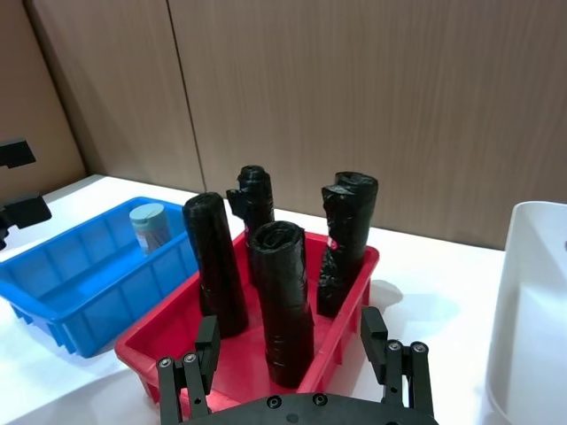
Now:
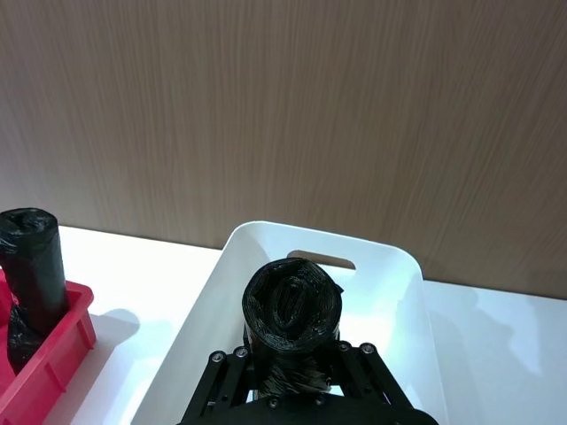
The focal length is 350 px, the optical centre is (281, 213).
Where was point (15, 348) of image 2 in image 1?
[324, 287]
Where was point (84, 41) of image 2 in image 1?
[373, 54]
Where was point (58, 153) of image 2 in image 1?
[326, 151]
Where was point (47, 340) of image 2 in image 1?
[358, 279]
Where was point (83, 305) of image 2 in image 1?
[373, 262]
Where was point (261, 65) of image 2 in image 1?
[549, 51]
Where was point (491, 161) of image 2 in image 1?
out of view
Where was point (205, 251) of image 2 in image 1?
[446, 244]
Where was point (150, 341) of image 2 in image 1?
[416, 308]
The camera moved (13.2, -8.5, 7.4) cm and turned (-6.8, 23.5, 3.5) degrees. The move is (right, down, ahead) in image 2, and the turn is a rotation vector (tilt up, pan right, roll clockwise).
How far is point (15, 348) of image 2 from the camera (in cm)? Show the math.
Same point in image 1: (324, 287)
Lens distortion: small
With the camera's turn undone = (324, 287) rotated by (6.8, -23.5, -3.5) degrees = (181, 247)
Shift in x = 181 - 15 = 166 px
Pixels from centre = 181 - 281 = -100 px
Depth = (focal length × move right - pixels from centre × move ahead) / shift = (350 × 13.2 - (-100) × 7.4) / 166 = (4620 - (-740)) / 166 = 5360 / 166 = 32.3 cm
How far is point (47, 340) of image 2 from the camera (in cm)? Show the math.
Same point in image 1: (358, 279)
Lens distortion: small
With the camera's turn undone = (358, 279) rotated by (6.8, -23.5, -3.5) degrees = (215, 236)
Shift in x = 215 - 47 = 168 px
Pixels from centre = 215 - 281 = -66 px
Depth = (focal length × move right - pixels from centre × move ahead) / shift = (350 × 13.2 - (-66) × 7.4) / 168 = (4620 - (-488.4)) / 168 = 5108.4 / 168 = 30.4 cm
